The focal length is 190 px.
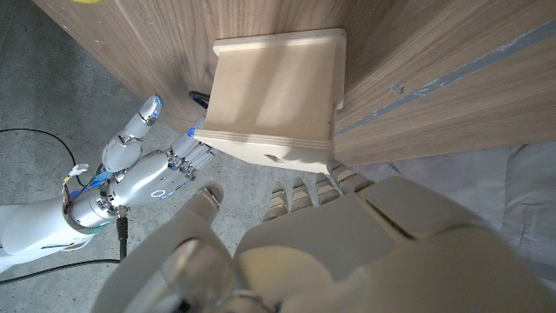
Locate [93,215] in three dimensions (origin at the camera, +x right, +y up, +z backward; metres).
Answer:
(-0.274, -0.074, -0.293)

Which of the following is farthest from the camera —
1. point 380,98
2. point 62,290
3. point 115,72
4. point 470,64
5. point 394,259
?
point 62,290

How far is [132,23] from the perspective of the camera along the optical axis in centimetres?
21.6

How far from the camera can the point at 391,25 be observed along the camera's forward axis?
16.3 cm

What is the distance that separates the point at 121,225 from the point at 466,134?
58.0 cm

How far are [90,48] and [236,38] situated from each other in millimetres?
251

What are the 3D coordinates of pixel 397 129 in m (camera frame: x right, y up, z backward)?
(0.229, 0.054, -0.358)

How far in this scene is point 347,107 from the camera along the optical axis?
31.4cm

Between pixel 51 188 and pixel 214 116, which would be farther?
pixel 51 188

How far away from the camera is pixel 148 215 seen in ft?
2.28

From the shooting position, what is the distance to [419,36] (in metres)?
0.17

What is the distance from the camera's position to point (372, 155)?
554 millimetres

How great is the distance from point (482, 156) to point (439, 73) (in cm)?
29.0

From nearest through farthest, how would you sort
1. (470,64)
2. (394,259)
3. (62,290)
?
1. (394,259)
2. (470,64)
3. (62,290)

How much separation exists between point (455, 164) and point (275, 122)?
45.9 cm

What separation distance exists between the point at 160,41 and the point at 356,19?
0.726ft

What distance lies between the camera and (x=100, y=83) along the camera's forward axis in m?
0.71

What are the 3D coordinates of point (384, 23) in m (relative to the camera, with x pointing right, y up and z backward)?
(0.093, 0.106, -0.163)

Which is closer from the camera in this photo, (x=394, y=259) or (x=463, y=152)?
(x=394, y=259)

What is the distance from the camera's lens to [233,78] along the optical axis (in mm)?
193

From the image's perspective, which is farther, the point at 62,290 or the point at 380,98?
the point at 62,290

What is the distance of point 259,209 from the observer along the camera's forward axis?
81.2cm

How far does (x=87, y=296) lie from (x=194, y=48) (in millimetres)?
836
